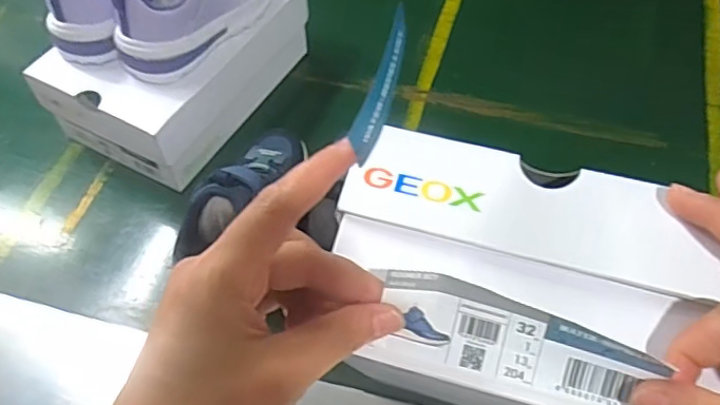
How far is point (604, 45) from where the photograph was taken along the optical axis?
856mm

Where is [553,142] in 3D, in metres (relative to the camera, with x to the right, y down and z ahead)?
(0.213, -0.065, 0.663)

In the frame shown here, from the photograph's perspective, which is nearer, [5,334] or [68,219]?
[5,334]

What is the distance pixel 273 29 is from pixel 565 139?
34.3 cm

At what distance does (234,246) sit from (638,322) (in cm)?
17.9

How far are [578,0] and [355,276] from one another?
771mm

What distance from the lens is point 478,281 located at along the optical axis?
11.15 inches

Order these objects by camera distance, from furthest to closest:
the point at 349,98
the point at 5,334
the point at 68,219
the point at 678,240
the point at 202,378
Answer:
the point at 349,98
the point at 68,219
the point at 5,334
the point at 678,240
the point at 202,378

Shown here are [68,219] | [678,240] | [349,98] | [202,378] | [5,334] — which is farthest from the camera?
[349,98]

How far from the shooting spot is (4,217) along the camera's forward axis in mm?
639

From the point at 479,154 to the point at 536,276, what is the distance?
0.065m

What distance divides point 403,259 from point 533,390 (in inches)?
3.24

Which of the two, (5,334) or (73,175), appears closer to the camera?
(5,334)

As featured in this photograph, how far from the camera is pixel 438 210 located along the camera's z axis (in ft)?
0.951

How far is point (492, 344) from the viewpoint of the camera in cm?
26.6

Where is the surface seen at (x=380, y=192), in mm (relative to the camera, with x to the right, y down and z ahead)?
(10, -5, 296)

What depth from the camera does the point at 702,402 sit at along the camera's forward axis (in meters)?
0.230

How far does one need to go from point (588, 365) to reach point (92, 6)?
54.5 centimetres

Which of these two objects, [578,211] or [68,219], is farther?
[68,219]

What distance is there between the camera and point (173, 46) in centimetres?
59.1

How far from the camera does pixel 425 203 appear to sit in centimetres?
29.1

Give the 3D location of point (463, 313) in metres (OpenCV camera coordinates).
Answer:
(0.046, 0.050, 0.268)

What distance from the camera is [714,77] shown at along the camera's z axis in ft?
2.499
